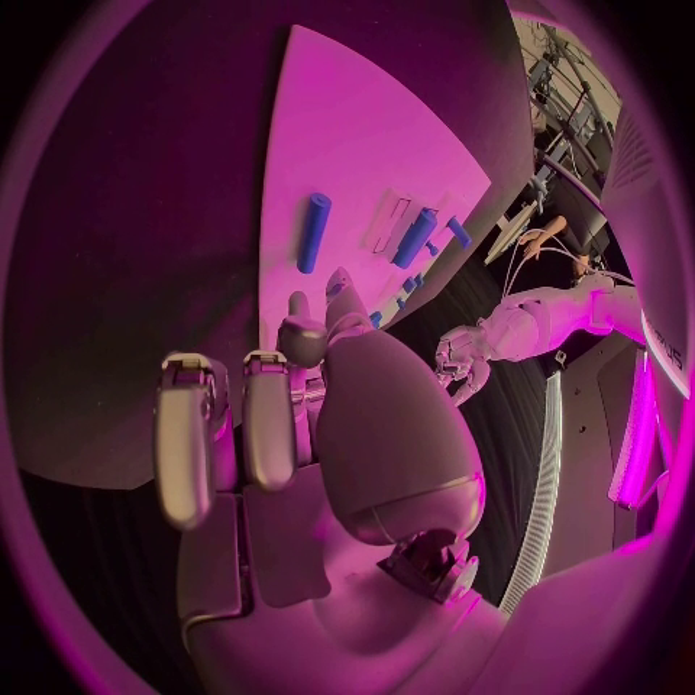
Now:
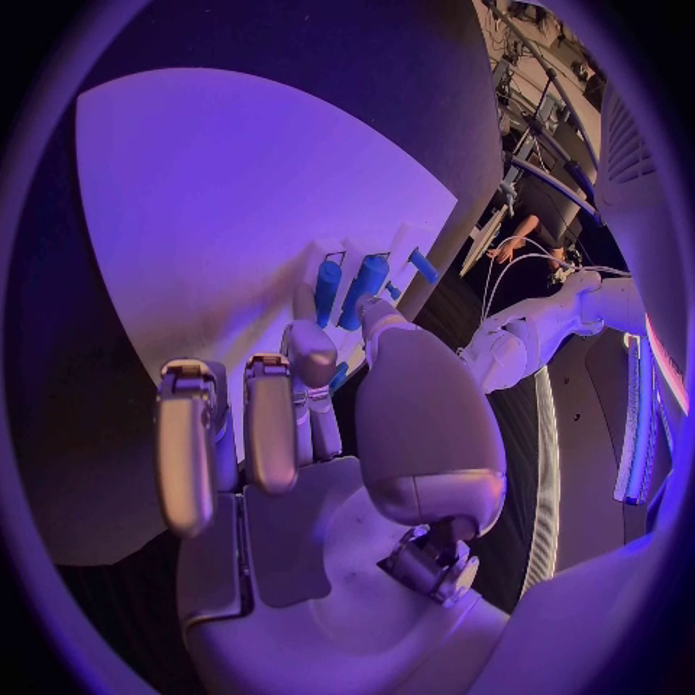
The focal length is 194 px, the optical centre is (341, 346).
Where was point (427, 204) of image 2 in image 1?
[466, 181]
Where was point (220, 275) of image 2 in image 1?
[333, 189]
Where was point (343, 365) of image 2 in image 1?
[376, 315]
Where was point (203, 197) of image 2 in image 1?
[342, 130]
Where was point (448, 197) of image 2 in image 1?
[483, 179]
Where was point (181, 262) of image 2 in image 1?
[315, 168]
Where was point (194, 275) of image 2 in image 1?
[318, 181]
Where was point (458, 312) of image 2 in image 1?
[478, 298]
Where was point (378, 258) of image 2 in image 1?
[430, 212]
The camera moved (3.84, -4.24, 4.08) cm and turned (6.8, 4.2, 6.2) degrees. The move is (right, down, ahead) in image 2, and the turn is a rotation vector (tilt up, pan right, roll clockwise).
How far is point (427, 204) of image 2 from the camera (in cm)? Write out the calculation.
Same point in image 1: (466, 181)
Lens distortion: too large to triangulate
Estimated depth ≈ 19.3 cm
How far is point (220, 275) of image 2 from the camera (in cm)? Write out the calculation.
Same point in image 1: (333, 189)
Lens distortion: too large to triangulate
Estimated depth ≈ 8.6 cm
